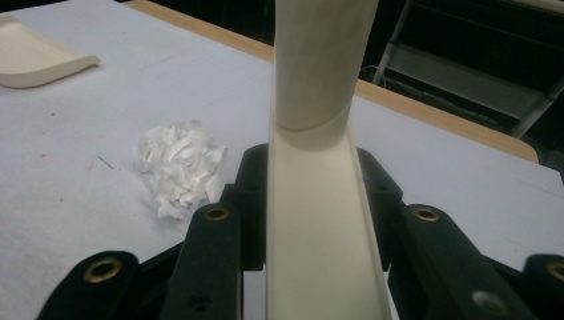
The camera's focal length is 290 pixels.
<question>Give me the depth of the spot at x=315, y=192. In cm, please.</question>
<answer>Approximately 8.2 cm</answer>
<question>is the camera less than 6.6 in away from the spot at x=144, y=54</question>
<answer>No</answer>
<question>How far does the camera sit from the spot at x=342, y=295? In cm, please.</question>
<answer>Approximately 6.4 cm</answer>
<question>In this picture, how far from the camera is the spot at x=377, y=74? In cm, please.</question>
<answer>Approximately 160.4 cm</answer>
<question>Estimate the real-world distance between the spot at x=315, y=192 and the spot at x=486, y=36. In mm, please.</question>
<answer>Approximately 1630 mm</answer>
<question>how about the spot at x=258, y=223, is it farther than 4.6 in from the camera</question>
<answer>No</answer>
